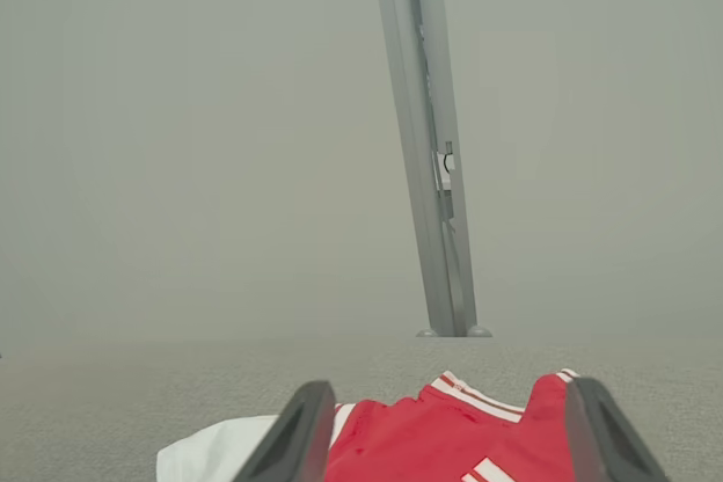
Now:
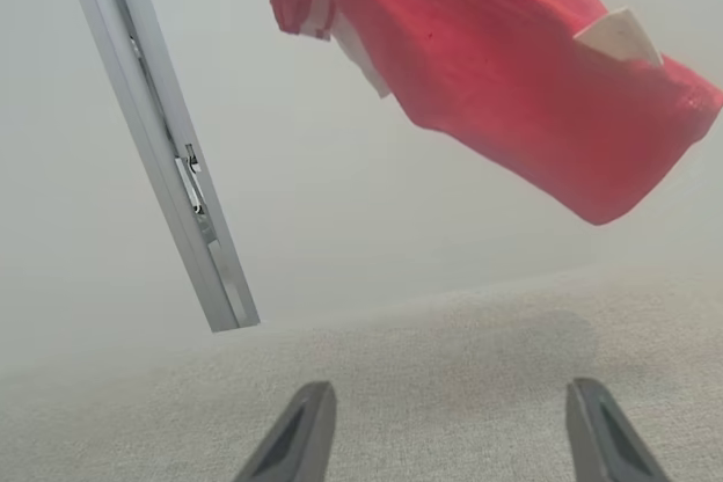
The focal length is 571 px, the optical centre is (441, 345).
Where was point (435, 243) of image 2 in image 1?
[681, 269]
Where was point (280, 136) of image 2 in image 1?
[540, 136]
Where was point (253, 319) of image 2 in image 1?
[469, 314]
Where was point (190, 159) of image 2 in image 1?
[447, 152]
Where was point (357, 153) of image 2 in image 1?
[617, 162]
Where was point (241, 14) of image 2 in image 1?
[528, 7]
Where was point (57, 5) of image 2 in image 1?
out of view
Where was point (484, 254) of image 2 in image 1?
out of view
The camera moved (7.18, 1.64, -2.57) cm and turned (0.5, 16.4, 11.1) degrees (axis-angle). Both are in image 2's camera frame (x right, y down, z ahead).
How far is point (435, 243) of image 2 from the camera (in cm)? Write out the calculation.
Same point in image 1: (681, 269)
Lens distortion: small
With the camera's turn undone = (681, 269) rotated by (-0.5, -16.4, -11.1) degrees = (489, 253)
Disparity in x = 489 − 435 = 54 px
Pixels from centre = 489 − 441 = 48 px
Depth = (focal length × move right − pixels from centre × move ahead) ÷ disparity = (571 × 7.18 − 48 × (-2.57)) ÷ 54 = (4099.78 − (-123.36)) ÷ 54 = 4223.14 ÷ 54 = 78.2 cm
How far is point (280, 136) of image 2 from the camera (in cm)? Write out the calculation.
Same point in image 1: (540, 136)
Lens distortion: small
With the camera's turn undone = (540, 136) rotated by (-0.5, -16.4, -11.1) degrees = (335, 142)
Disparity in x = 335 − 280 = 55 px
Pixels from centre = 335 − 441 = -106 px
Depth = (focal length × move right − pixels from centre × move ahead) ÷ disparity = (571 × 7.18 − (-106) × (-2.57)) ÷ 55 = (4099.78 − 272.42) ÷ 55 = 3827.36 ÷ 55 = 69.6 cm
